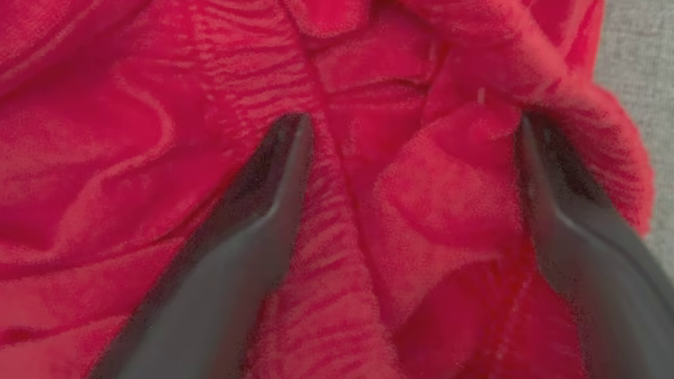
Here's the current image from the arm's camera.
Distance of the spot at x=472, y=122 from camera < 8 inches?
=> yes
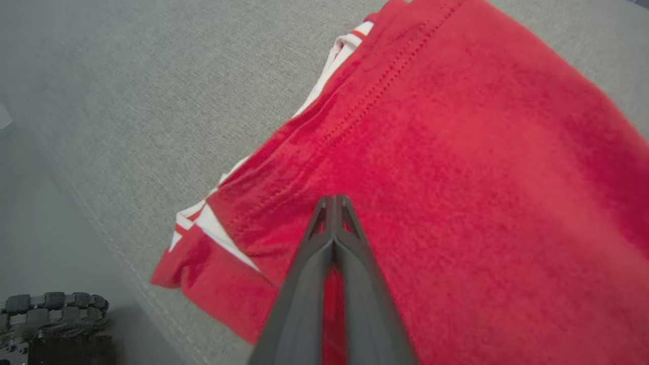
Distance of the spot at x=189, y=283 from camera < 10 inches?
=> yes
